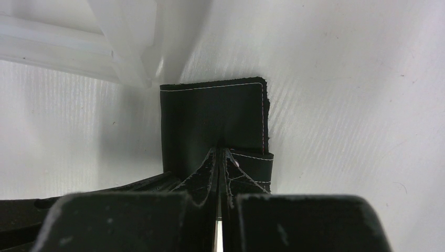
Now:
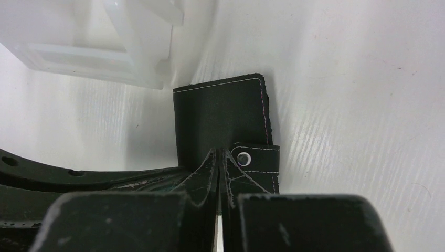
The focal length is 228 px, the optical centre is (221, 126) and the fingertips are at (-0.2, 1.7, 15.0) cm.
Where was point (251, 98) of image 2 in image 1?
[250, 104]
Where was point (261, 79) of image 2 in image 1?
[263, 83]
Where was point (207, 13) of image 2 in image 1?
out of view
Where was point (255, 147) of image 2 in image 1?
[249, 156]
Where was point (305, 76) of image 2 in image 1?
[310, 77]
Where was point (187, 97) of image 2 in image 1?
[176, 98]
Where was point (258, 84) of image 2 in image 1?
[260, 89]
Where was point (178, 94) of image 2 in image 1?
[167, 94]
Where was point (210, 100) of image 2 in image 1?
[204, 103]
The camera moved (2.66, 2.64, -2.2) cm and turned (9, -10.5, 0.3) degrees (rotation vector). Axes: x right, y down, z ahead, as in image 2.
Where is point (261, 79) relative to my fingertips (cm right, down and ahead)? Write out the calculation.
Match in image 1: (263, 83)
Lens distortion: small
Without the rotation = (263, 83) rotated by (-9, 10.5, -0.3) degrees = (307, 118)
Shift in x = 307 − 261 = 46 px
Pixels from centre = 307 − 221 = 86 px
Depth = (focal length × move right − pixels from centre × move ahead) / shift = (228 × 2.66 − 86 × (-2.2)) / 46 = (606.48 − (-189.2)) / 46 = 795.68 / 46 = 17.3 cm
Right of the camera = (x − centre x) × depth / focal length = (261 − 221) × 17.3 / 228 = 3.0 cm
Down from the camera = (y − centre y) × depth / focal length = (79 − 126) × 17.3 / 228 = -3.6 cm
Offset = (right, down, depth) − fingertips = (3.0, -3.6, 17.3) − (-0.2, 1.7, 15.0) = (3.2, -5.3, 2.3) cm
Between the fingers? no
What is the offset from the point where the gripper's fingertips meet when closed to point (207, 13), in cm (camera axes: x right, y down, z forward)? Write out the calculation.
Match in image 1: out of view, so can't triangulate
Estimated depth ≈ 17.8 cm
Right of the camera = (x − centre x) × depth / focal length = (207 − 221) × 17.8 / 228 = -1.1 cm
Down from the camera = (y − centre y) × depth / focal length = (13 − 126) × 17.8 / 228 = -8.8 cm
Offset = (right, down, depth) − fingertips = (-1.1, -8.8, 17.8) − (-0.2, 1.7, 15.0) = (-0.9, -10.5, 2.8) cm
Between the fingers? no
